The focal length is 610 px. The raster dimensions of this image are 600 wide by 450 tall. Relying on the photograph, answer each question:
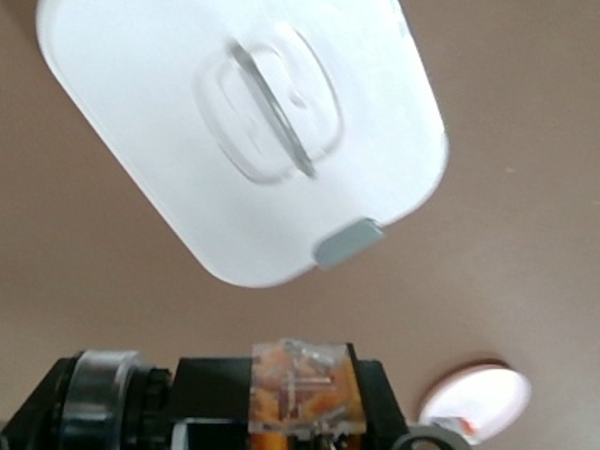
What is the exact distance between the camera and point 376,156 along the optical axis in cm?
50.5

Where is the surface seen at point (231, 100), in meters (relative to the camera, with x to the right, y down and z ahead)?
(-0.051, -0.093, 0.440)

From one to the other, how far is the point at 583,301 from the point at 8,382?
32.35 inches

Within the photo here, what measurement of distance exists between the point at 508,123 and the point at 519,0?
0.146m

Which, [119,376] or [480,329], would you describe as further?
[480,329]

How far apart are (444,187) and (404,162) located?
24.8 centimetres

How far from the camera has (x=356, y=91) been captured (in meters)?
0.464

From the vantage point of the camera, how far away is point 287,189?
49.9 cm

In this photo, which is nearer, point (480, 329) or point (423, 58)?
point (423, 58)

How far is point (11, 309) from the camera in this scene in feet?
2.194

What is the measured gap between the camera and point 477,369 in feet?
3.164

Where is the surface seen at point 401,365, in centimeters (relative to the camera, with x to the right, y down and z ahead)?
(14.7, 20.4, 92.0)

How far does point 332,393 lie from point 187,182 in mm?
354

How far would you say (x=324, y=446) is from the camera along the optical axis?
125 mm

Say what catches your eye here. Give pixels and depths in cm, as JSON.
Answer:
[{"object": "orange switch", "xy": [276, 444], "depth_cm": 12.3}]

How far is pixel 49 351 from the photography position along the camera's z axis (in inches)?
28.29

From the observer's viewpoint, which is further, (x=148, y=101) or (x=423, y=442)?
(x=148, y=101)

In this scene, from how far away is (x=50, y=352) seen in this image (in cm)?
72.1
